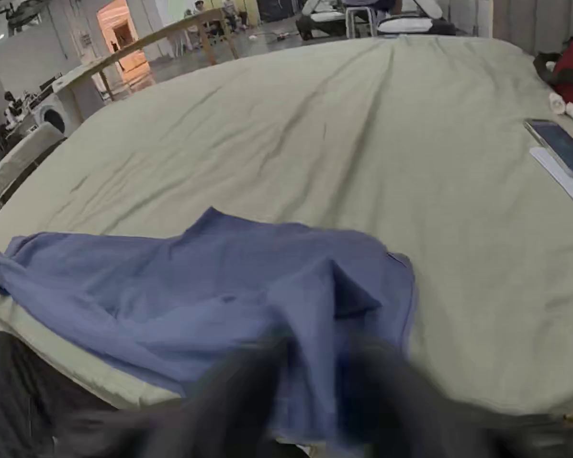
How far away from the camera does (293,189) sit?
0.29m

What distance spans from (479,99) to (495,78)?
155 millimetres

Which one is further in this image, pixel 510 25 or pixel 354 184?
pixel 510 25

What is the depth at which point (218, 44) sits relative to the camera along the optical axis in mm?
5205

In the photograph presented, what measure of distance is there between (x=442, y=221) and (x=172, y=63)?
6.87 meters

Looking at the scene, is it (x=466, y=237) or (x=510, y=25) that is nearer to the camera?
(x=466, y=237)

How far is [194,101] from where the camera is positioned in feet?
2.15

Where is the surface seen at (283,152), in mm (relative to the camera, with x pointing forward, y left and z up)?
(353, 6, 102)

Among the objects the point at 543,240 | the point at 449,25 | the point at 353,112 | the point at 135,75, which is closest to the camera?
the point at 543,240

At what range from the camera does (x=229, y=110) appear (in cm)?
52.6

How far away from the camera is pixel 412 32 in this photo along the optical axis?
5.505ft

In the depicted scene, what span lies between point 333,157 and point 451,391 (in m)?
0.27

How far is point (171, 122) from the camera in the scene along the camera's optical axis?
0.58m

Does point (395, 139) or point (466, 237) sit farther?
point (395, 139)

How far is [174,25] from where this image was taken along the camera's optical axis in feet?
4.75

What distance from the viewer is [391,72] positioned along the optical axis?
0.49 meters

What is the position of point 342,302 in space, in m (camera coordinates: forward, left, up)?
(0.176, -0.037, -0.050)

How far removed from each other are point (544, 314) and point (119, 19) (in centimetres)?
860.3

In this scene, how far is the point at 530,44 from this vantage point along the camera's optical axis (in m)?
0.45

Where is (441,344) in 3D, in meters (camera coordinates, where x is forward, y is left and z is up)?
(0.153, -0.102, -0.080)

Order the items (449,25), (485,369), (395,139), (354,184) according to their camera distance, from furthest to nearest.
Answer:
(449,25), (395,139), (354,184), (485,369)

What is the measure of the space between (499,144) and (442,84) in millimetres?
222

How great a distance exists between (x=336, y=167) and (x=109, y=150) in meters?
0.62
